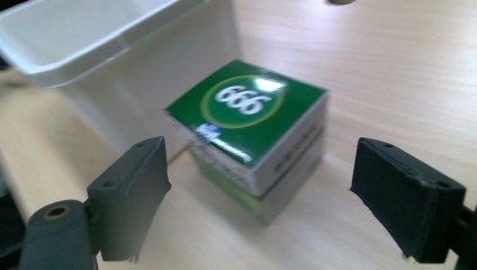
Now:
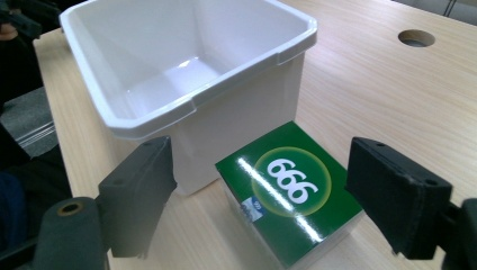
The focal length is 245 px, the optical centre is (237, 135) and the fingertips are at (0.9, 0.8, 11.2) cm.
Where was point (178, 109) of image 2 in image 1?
[107, 45]
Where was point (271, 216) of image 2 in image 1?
[228, 131]
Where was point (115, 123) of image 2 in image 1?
[37, 69]
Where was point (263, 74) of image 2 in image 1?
[194, 16]
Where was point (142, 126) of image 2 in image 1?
[68, 66]
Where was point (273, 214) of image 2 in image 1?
[230, 129]
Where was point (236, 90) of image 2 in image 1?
[170, 33]
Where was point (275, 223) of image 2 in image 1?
[231, 133]
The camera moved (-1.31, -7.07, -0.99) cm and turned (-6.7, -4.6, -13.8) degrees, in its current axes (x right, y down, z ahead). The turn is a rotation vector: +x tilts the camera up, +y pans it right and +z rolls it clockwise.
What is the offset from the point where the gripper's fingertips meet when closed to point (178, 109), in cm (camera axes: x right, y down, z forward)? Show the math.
Same point in image 1: (107, 45)
Lens distortion: small
Without the rotation = (107, 45) rotated by (6.7, 4.6, 13.8) degrees = (153, -12)
Parallax in y = -12 - 109 = -121 px
Pixels from centre = -12 - 135 = -147 px
Depth = (focal length * move down - pixels from centre * move ahead) / parallax = (245 * (-7.07) - (-147) * (-0.99)) / (-121) = (-1732.15 - 145.53) / (-121) = -1877.68 / (-121) = 15.5 cm
Right of the camera = (x - centre x) * depth / focal length = (178 - 237) * 15.5 / 245 = -3.7 cm
Down from the camera = (y - centre y) * depth / focal length = (109 - 135) * 15.5 / 245 = -1.6 cm
From the fingertips = (right, down, depth) - fingertips = (-3.7, -1.6, 15.5) - (0.9, 0.8, 11.2) = (-4.6, -2.4, 4.3) cm
Is that point where the fingertips would close? no
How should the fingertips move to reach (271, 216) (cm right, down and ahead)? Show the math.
Same point in image 1: (228, 131)
Lens distortion: small
Without the rotation = (228, 131) rotated by (6.7, 4.6, 13.8) degrees = (252, 103)
Parallax in y = 103 - 216 = -113 px
Pixels from centre = 103 - 135 = -32 px
Depth = (focal length * move down - pixels from centre * move ahead) / parallax = (245 * (-7.07) - (-32) * (-0.99)) / (-113) = (-1732.15 - 31.68) / (-113) = -1763.83 / (-113) = 15.6 cm
Right of the camera = (x - centre x) * depth / focal length = (271 - 237) * 15.6 / 245 = 2.2 cm
Down from the camera = (y - centre y) * depth / focal length = (216 - 135) * 15.6 / 245 = 5.2 cm
From the fingertips = (right, down, depth) - fingertips = (2.2, 5.2, 15.6) - (0.9, 0.8, 11.2) = (1.3, 4.4, 4.4) cm
Is that point where the fingertips would close? no
